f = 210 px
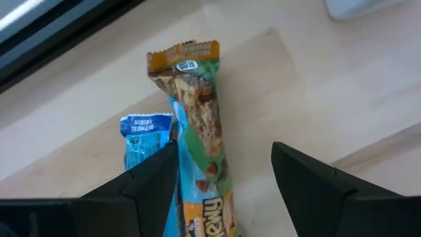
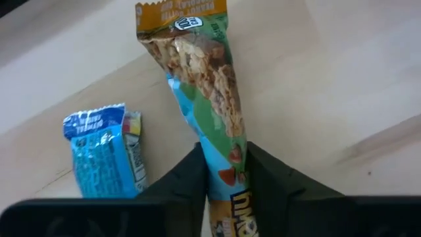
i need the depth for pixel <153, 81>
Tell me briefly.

I'd estimate 11.0 centimeters.

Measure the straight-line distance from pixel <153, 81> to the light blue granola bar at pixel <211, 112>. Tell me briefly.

That's roughly 4.5 centimeters.

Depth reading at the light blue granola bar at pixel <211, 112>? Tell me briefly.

7.9 centimeters or so.

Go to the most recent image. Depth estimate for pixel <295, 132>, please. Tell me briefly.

Its depth is about 10.6 centimeters.

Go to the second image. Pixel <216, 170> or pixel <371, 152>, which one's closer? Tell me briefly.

It's pixel <216, 170>.

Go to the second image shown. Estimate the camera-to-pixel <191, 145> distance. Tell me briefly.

Somewhere near 11.2 centimeters.

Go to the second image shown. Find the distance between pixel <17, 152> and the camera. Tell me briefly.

Estimated at 12.2 centimeters.

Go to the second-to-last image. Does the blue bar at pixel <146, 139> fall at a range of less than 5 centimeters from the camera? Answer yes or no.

no

